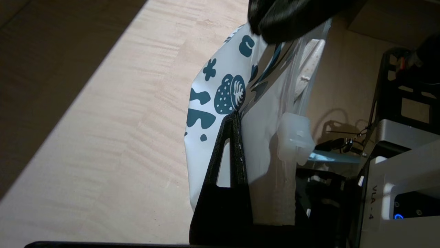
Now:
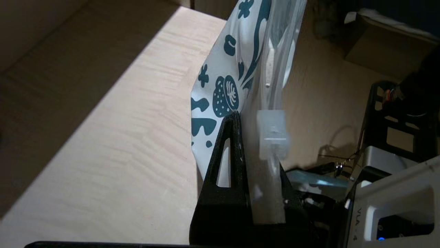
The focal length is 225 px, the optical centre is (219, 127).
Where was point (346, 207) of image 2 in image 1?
[360, 184]
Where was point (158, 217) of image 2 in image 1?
[162, 212]
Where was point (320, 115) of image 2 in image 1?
[324, 90]
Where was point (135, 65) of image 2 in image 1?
[124, 41]
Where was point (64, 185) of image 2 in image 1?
[52, 183]
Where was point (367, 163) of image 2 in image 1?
[382, 137]
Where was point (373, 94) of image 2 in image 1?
[386, 63]
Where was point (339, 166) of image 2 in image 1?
[349, 141]
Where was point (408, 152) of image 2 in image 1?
[424, 123]
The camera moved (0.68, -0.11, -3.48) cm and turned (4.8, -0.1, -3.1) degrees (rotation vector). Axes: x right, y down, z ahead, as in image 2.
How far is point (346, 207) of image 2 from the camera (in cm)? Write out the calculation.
Same point in image 1: (360, 184)
Lens distortion: small
Without the rotation = (360, 184) rotated by (-4.8, 0.1, 3.1) degrees = (360, 212)
Disparity in x = 360 - 346 = 14 px
Pixels from centre = 360 - 219 = 141 px
Depth = (focal length × move right - pixels from centre × move ahead) / disparity = (225 × 0.68 - 141 × (-3.48)) / 14 = (153 - (-490.68)) / 14 = 643.68 / 14 = 46.0 cm
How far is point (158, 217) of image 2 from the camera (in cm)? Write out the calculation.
Same point in image 1: (162, 212)
Lens distortion: small
Without the rotation = (162, 212) rotated by (-4.8, 0.1, 3.1) degrees = (155, 231)
Disparity in y = 231 - 217 = 14 px
Pixels from centre = 231 - 127 = 104 px
Depth = (focal length × move down - pixels from centre × move ahead) / disparity = (225 × (-0.11) - 104 × (-3.48)) / 14 = (-24.75 - (-361.92)) / 14 = 337.17 / 14 = 24.1 cm
